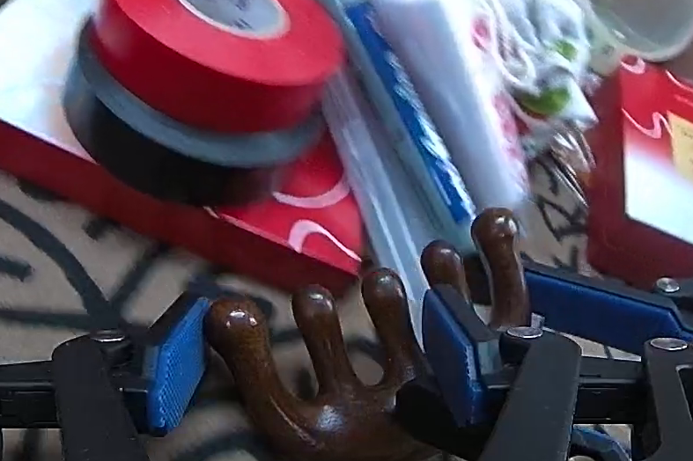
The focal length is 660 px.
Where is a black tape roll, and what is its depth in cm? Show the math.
Pixel: (166, 159)
Edges: (65, 86), (281, 173)
Apparent size = sqrt((281 - 65)^2 + (173 - 86)^2) = 233 px
Physical size ≈ 6.5 cm
Depth = focal length * physical size / apparent size = 660 * 6.5 / 233 = 18.4 cm
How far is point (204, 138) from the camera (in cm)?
17.2
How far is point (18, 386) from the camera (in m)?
0.09
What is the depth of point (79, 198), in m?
0.18
